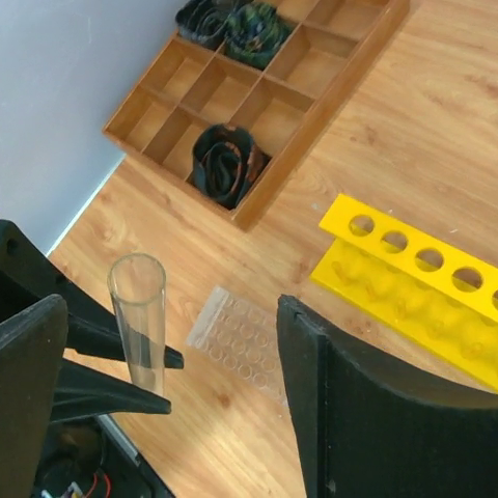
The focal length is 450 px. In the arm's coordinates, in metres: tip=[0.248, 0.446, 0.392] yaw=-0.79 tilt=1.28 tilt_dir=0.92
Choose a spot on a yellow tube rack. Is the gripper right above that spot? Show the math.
Yellow tube rack: pixel (491, 308)
Where the gripper would land: (329, 387)
Gap right in the image ≈ 0.141 m
Gap up in the image ≈ 0.047 m
Image right, in the arm's axes = (cos(yaw), sin(yaw)) = (cos(-0.79), sin(-0.79)) = (0.704, -0.710)
Image up, in the arm's axes = (-sin(yaw), cos(yaw)) = (0.710, 0.704)
Move = gap right × image right + gap up × image up = 0.141 × (0.704, -0.710) + 0.047 × (0.710, 0.704) = (0.133, -0.067) m
Goal = tip + move = (0.248, 0.446) + (0.133, -0.067) = (0.381, 0.379) m
Length of the move = √(0.133² + (-0.067)²) = 0.149 m
Lined up (within 0.02 m)? 0.149 ≥ 0.02, so no
